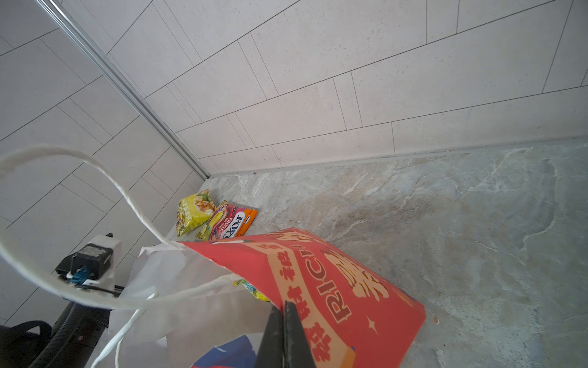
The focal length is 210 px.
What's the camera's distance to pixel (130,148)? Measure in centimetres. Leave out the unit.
70.9
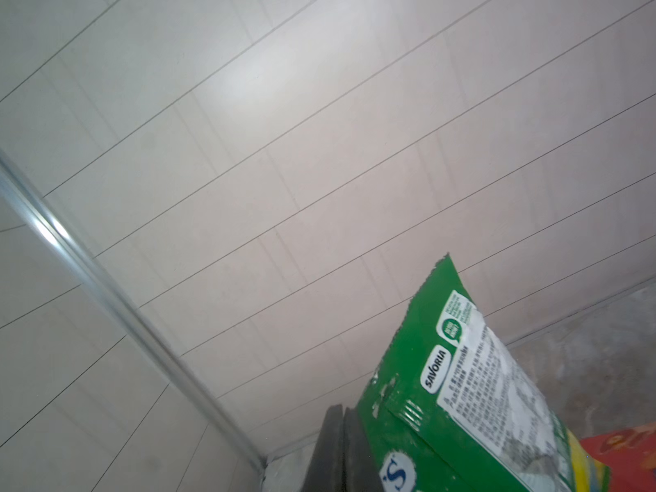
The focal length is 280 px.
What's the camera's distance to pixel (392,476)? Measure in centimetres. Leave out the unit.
9.0
